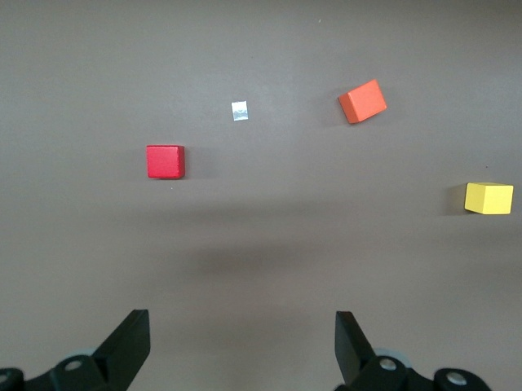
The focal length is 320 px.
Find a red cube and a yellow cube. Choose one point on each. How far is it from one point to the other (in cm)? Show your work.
Red cube: pixel (165, 161), depth ≈ 49.2 cm
Yellow cube: pixel (488, 197), depth ≈ 53.2 cm
Difference across the image ≈ 53.9 cm
Depth difference = 53.2 − 49.2 = 4.0 cm
Straight-line distance = √(difference across the image² + depth difference²) = √(53.9² + 4.0²) = 54.0 cm
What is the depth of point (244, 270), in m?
0.569
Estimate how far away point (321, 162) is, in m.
0.545
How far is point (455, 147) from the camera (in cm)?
55.6
